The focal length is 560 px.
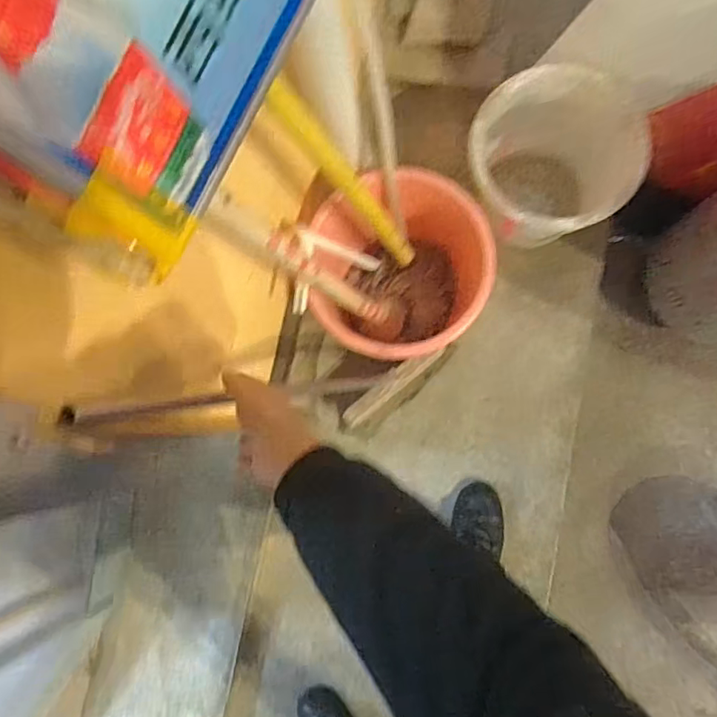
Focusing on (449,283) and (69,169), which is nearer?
(69,169)

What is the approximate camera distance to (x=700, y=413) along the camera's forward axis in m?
1.220

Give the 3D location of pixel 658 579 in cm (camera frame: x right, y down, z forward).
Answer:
(65.5, 48.3, 121.5)

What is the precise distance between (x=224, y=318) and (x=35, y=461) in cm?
39.1

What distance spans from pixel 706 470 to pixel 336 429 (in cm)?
81.9

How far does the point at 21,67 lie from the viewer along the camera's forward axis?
0.257m

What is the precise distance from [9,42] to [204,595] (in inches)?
42.87

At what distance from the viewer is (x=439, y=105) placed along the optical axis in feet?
3.857

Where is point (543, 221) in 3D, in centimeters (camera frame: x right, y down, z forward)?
(33.3, -24.7, 100.1)

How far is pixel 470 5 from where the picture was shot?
3.850ft

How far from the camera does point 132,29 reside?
0.988 ft

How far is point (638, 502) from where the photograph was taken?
1.234 meters

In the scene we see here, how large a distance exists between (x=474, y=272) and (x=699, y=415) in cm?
66.4

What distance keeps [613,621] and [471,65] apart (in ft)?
4.129

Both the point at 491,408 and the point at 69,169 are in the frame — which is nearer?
the point at 69,169

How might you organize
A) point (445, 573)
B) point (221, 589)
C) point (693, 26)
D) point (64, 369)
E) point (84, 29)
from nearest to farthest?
1. point (84, 29)
2. point (445, 573)
3. point (64, 369)
4. point (693, 26)
5. point (221, 589)

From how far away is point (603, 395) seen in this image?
1.192m

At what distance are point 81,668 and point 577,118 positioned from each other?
1.443 m

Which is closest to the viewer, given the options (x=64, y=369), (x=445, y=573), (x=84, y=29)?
(x=84, y=29)

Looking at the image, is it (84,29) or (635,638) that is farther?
(635,638)

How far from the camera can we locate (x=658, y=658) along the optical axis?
3.947ft

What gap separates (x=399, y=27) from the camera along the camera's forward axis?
121.3 centimetres

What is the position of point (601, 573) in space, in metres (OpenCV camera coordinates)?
(0.534, 0.473, 1.223)
